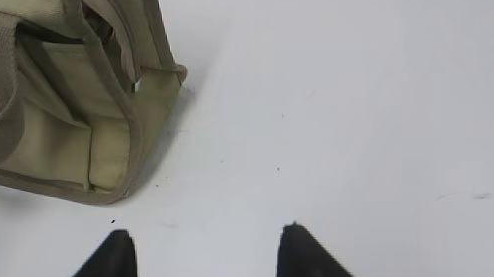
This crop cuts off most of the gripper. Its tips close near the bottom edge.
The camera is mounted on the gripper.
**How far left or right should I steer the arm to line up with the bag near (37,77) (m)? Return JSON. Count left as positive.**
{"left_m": 0.10}

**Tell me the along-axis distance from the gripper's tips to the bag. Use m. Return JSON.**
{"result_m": 0.21}

